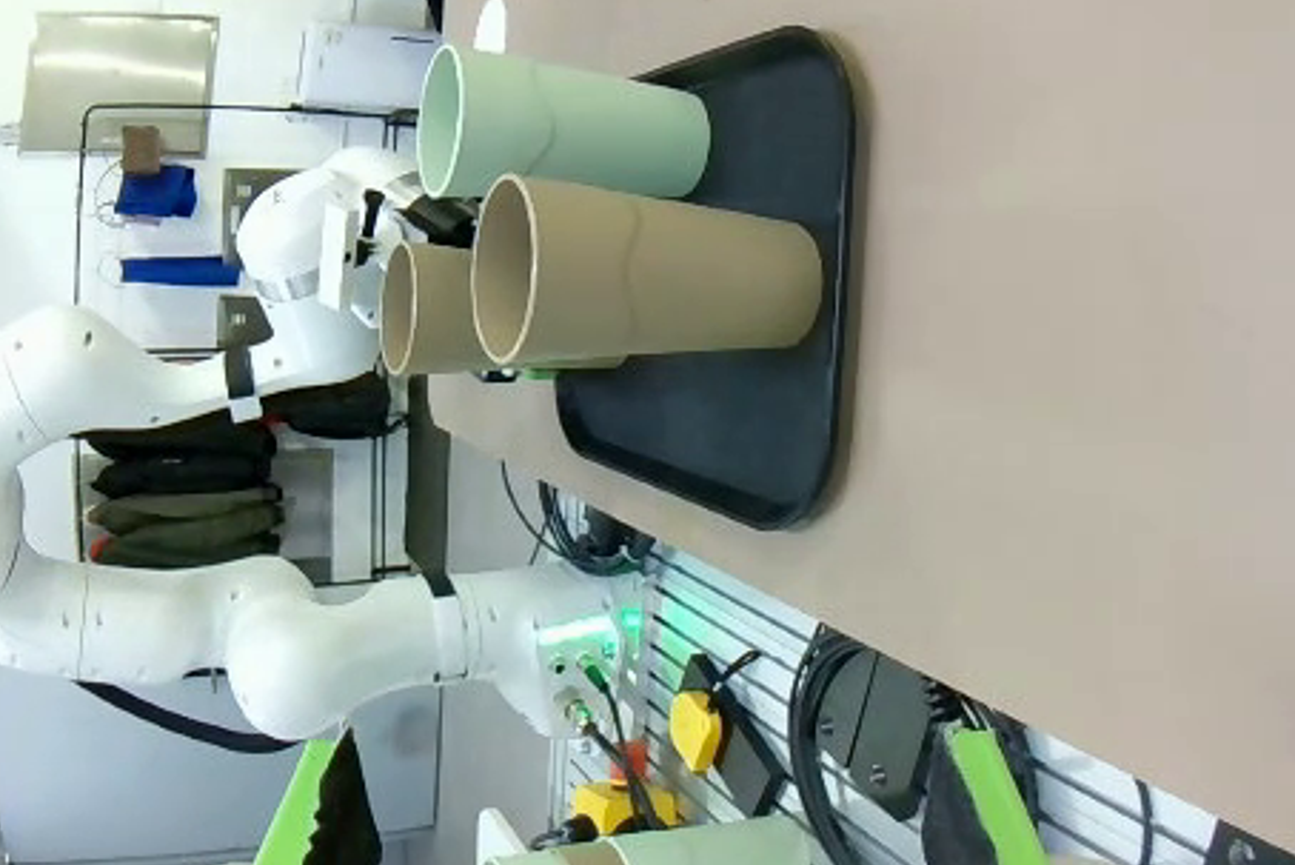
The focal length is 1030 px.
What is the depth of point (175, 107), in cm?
388.0
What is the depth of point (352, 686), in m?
0.928
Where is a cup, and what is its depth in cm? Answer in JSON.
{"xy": [497, 112], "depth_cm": 51.7}
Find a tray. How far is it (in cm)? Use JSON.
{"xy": [734, 429], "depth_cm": 58.1}
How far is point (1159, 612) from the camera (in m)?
0.333
